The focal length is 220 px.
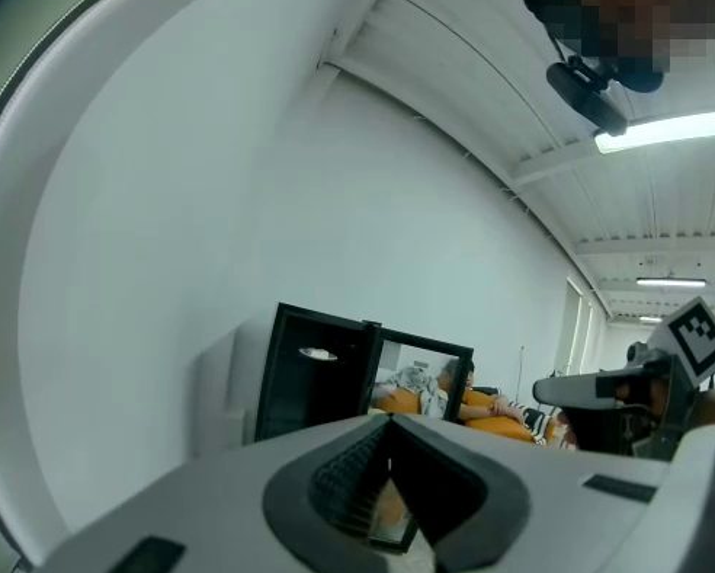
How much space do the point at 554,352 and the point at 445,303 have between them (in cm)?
209.1

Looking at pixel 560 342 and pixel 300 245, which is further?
pixel 560 342

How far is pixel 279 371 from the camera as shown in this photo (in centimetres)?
79.6

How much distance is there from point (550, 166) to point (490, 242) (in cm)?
85.2

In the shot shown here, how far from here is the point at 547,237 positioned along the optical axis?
208.0cm

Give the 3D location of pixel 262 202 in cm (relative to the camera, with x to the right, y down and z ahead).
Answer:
(-53.4, -46.7, 117.7)

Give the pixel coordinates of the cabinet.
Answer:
(308, 391)

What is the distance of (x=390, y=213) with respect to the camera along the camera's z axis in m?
1.430

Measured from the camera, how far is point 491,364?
1671 mm

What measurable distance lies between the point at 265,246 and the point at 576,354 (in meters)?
4.303

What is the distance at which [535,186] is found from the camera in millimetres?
1718

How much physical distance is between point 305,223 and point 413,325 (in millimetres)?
938

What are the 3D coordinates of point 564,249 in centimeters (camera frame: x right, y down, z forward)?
(279.1, -58.7, 222.2)

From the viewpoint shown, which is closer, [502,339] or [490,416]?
[490,416]

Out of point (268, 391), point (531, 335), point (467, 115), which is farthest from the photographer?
point (531, 335)

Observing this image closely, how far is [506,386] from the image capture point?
1734 mm

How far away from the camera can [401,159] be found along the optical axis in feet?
4.871

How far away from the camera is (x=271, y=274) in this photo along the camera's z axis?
3.877 ft
